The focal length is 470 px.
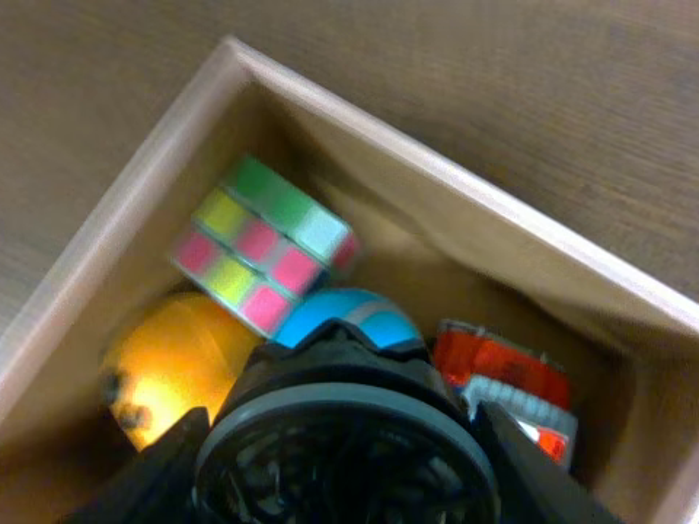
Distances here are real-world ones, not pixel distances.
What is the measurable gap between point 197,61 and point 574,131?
0.224m

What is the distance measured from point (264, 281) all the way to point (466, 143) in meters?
0.139

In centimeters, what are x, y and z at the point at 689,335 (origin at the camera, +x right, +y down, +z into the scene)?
(10.1, 2.2, 14.4)

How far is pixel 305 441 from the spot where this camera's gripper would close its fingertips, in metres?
0.024

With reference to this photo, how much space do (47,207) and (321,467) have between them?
284mm

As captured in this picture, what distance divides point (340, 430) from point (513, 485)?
0.025 m

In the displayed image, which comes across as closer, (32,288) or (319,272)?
(319,272)

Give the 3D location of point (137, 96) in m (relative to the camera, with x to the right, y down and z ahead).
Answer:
(-0.133, -0.104, 0.290)

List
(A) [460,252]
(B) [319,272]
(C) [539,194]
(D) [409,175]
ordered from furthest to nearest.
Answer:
(C) [539,194]
(A) [460,252]
(B) [319,272]
(D) [409,175]

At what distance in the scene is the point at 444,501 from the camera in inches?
2.87

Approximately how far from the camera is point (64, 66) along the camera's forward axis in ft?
0.986

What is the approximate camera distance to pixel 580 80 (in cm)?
26.1

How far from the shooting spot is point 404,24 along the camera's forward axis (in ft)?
0.917

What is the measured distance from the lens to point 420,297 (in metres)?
0.242

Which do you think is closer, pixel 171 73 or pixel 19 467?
pixel 19 467

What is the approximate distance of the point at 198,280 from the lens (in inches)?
7.78

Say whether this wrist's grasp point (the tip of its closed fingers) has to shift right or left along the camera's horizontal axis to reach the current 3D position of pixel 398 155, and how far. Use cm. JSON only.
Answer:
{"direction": "right", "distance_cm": 2.0}

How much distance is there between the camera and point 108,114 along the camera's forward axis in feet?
0.948

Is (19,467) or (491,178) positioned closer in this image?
(19,467)

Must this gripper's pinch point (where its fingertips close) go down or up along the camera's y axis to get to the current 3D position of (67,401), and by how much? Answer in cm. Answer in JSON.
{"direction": "down", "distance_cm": 2.3}

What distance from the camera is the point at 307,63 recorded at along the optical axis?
28.1 centimetres

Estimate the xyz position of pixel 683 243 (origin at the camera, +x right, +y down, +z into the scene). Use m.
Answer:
(0.163, -0.009, 0.238)

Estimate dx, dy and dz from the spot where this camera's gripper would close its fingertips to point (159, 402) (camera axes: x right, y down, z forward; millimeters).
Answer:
(-68, 19, 82)

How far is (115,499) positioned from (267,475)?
0.071 ft

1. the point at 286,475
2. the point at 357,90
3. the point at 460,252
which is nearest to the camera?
the point at 286,475

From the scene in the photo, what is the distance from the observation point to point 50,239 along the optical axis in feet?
0.905

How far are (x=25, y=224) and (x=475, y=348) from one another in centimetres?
27.2
